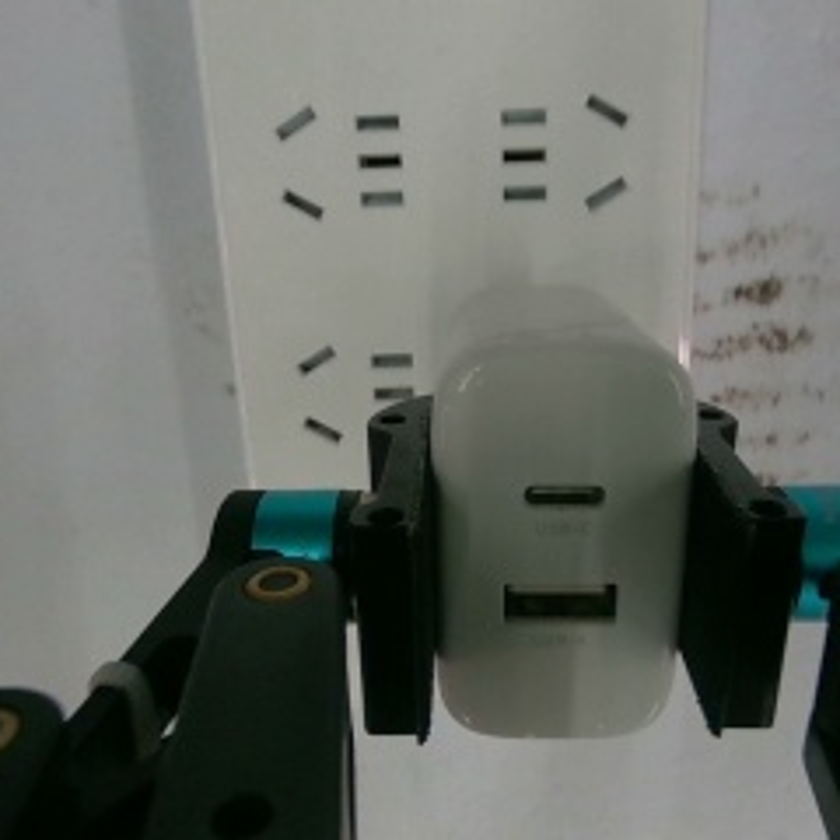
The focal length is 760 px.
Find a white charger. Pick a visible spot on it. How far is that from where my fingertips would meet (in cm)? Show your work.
Where the fingertips would meet: pixel (524, 463), depth ≈ 11.2 cm
White charger: pixel (565, 404), depth ≈ 8.6 cm
Forward = object depth − fingertip depth = 8.6 − 11.2 = -2.6 cm
Right of the fingertips ≈ 0.3 cm
Down from the fingertips ≈ -0.8 cm
Distance = √(forward² + right² + down²) = √((-2.6)² + 0.3² + (-0.8)²) = 2.7 cm
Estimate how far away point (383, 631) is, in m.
0.082
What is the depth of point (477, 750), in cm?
20.1
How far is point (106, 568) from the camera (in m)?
0.190
